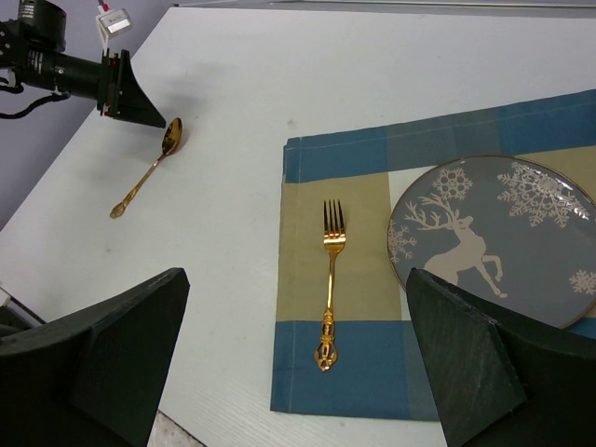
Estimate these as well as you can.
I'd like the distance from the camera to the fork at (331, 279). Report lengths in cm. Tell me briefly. The range from the camera to the fork at (331, 279) is 43.9 cm.
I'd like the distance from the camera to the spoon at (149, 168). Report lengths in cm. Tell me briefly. The range from the camera to the spoon at (149, 168) is 63.6 cm.
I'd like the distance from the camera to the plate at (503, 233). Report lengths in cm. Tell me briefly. The range from the camera to the plate at (503, 233) is 39.7 cm.
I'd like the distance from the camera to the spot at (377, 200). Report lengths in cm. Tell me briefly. The range from the camera to the spot at (377, 200) is 46.7 cm.
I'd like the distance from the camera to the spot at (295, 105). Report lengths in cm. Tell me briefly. The range from the camera to the spot at (295, 105) is 59.1 cm.
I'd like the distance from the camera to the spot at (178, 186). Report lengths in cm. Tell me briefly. The range from the camera to the spot at (178, 186) is 59.4 cm.
